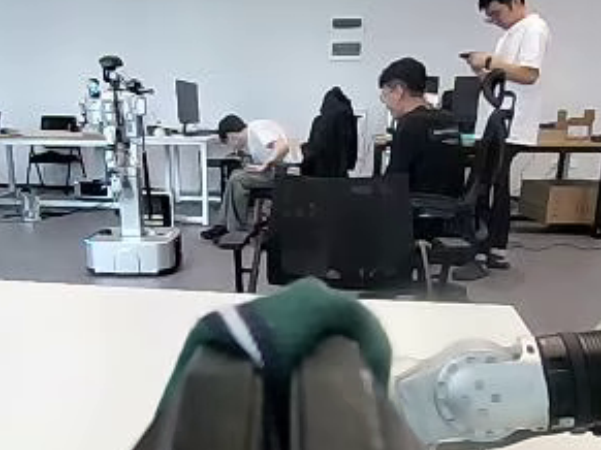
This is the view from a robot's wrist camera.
Tell me: the point at (550,418) or the point at (368,370), which is nearer the camera? Format: JSON
Answer:
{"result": "point at (368,370)"}
Judging from the image, how far is the point at (562,420) from the point at (242,316), in cm? No need to be exact. Format: JSON
Answer:
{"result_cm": 32}
Give me the range from the camera to the point at (521,426). Answer in cm. No need to be exact. Format: JSON
Answer:
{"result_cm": 36}
ok so the point at (242,316) and the point at (562,420), which one is further away from the camera in this shot
Format: JSON
Answer:
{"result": "point at (562,420)"}
i need the depth for the point at (238,310)
Answer in cm. No need to be exact. Format: JSON
Answer:
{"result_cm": 9}
Please tell me the depth of the point at (255,304) as seen from the camera. Answer in cm. No need to be exact. Format: JSON
Answer:
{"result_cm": 9}
